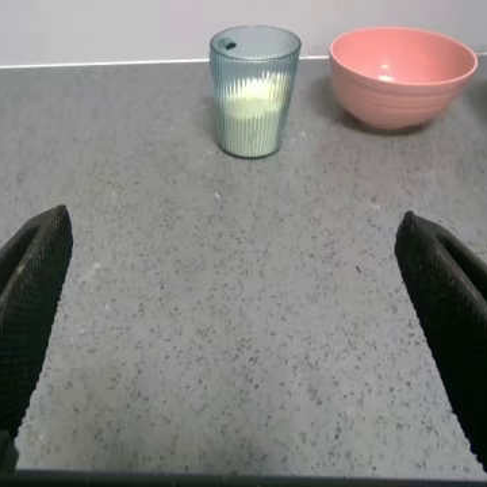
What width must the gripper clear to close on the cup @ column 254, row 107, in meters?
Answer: 0.071
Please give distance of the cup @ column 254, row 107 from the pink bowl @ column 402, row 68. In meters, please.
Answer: 0.225
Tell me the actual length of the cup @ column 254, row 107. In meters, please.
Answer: 0.130
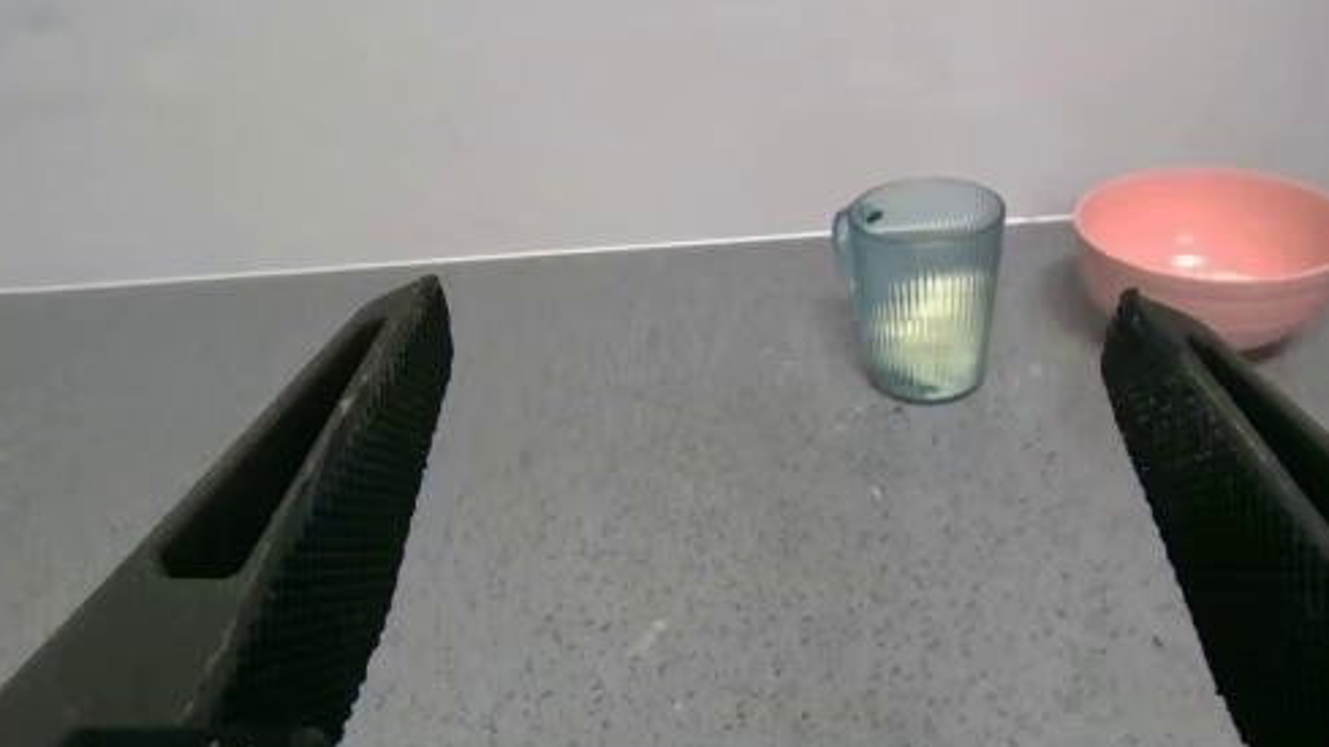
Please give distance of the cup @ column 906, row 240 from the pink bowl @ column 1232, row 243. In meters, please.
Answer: 0.242
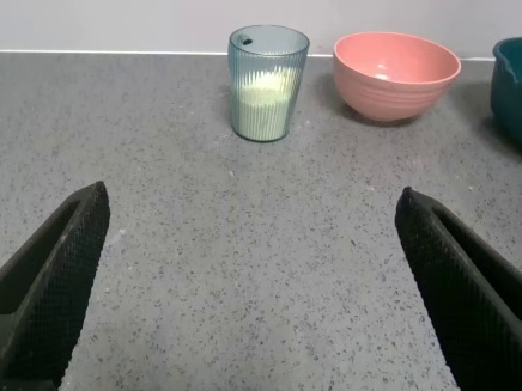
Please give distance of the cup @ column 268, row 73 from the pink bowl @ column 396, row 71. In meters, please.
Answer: 0.229
